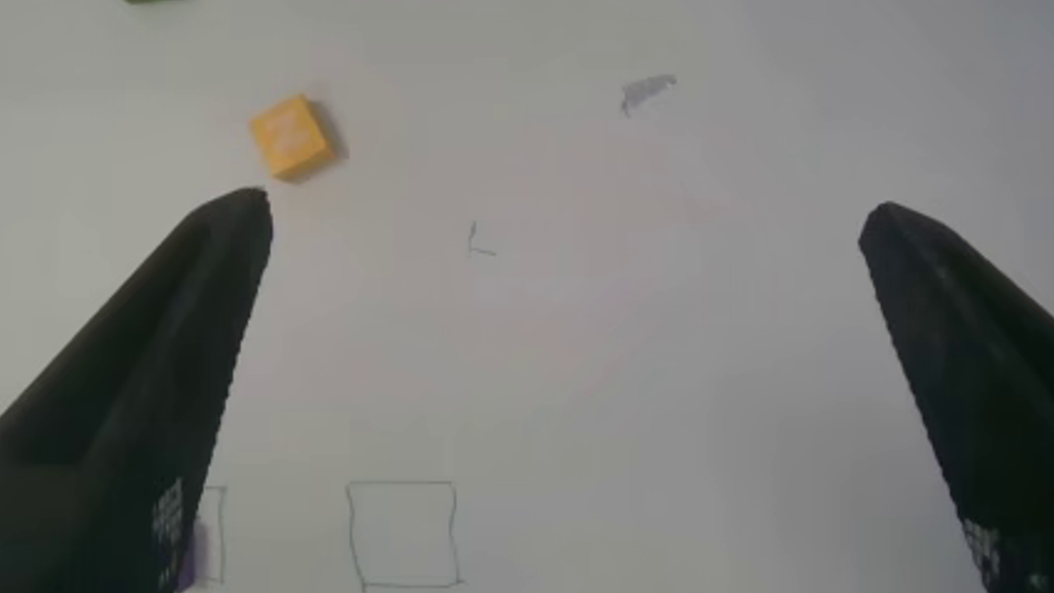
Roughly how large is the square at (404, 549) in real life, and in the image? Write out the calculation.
Real size ≈ 4.7 cm
Edge pixels: (403, 483), (406, 587)
Size in pixels = √((406 − 403)² + (587 − 483)²) = 104 px
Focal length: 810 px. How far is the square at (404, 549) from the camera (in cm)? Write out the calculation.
Depth = focal length × real size ÷ size in pixels = 810 × 4.7 ÷ 104 = 36.6 cm
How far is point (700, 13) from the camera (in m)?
0.38
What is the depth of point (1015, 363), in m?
0.09
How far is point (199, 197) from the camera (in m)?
0.39
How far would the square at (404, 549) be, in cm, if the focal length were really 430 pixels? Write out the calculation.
Depth = focal length × real size ÷ size in pixels = 430 × 4.7 ÷ 104 = 19.4 cm
